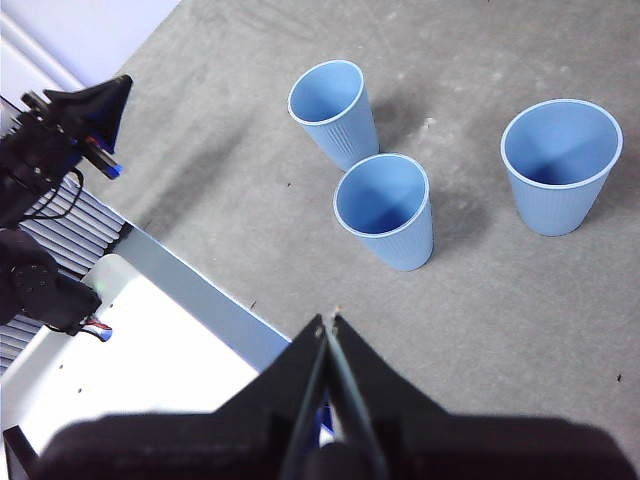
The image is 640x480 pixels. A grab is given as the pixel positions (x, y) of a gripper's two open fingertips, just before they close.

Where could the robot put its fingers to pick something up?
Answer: [[341, 230], [434, 185]]

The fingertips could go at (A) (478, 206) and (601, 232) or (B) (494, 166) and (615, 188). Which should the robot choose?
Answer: B

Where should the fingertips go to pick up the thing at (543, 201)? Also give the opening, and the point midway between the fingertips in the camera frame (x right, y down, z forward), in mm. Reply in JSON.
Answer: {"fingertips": [[497, 161], [621, 166]], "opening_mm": 90, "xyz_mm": [185, -61, 367]}

